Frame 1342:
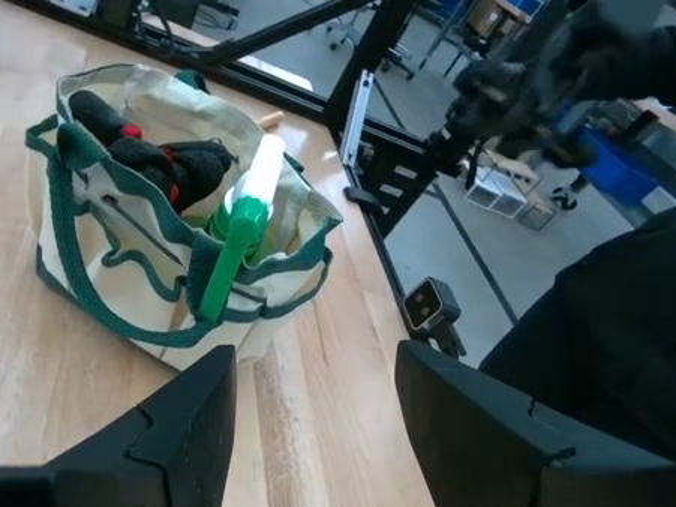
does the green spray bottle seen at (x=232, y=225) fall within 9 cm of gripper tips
no
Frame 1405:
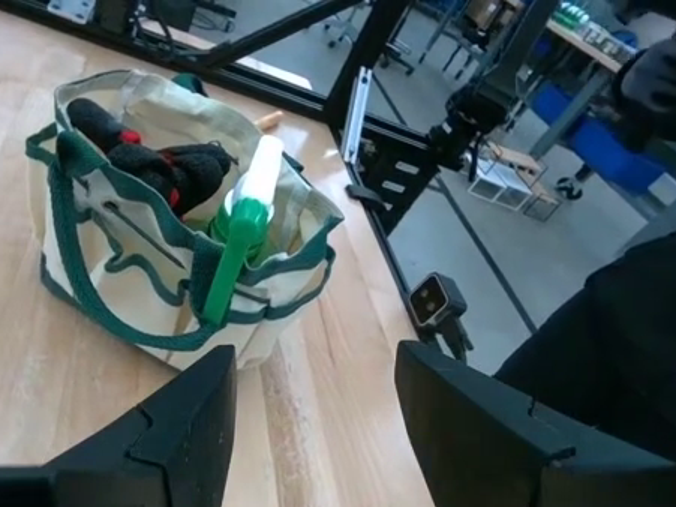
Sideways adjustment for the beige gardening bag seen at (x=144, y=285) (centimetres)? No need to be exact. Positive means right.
-8
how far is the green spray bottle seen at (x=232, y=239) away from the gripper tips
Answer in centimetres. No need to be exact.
11
